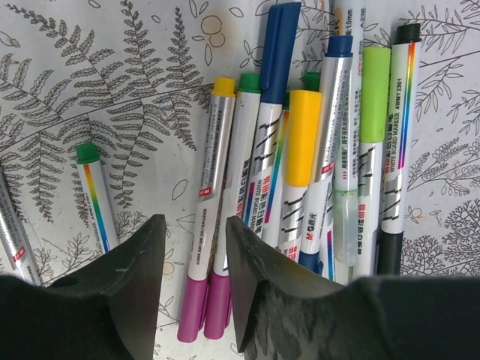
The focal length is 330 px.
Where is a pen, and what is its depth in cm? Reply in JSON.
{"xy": [221, 101], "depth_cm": 14.0}
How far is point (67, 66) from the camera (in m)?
0.139
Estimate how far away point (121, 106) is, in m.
0.146
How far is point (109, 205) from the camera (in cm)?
15.5
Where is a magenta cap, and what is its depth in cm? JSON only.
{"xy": [219, 304], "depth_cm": 17.3}
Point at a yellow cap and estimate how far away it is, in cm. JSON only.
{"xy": [303, 97], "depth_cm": 12.9}
